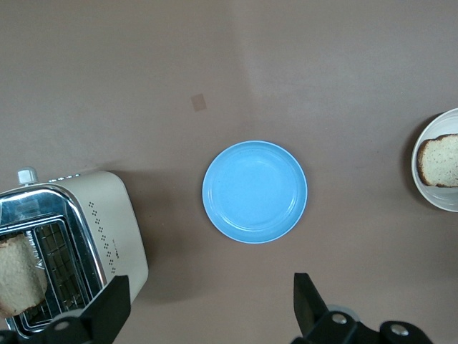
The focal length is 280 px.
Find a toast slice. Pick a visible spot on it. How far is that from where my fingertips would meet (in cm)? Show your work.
Where the fingertips would meet: at (213, 279), depth: about 16.4 cm
Toast slice: at (438, 153), depth: about 51.7 cm
Ahead = object depth - fingertip depth = 51.7 - 16.4 = 35.3 cm
Right of the fingertips: about 40.0 cm
Down from the fingertips: about -10.2 cm
Total distance = sqrt(ahead^2 + right^2 + down^2) = sqrt(35.3^2 + 40.0^2 + (-10.2)^2) = 54.3 cm
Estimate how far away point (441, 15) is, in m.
0.505
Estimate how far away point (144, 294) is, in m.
0.581
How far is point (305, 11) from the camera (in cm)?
50.8
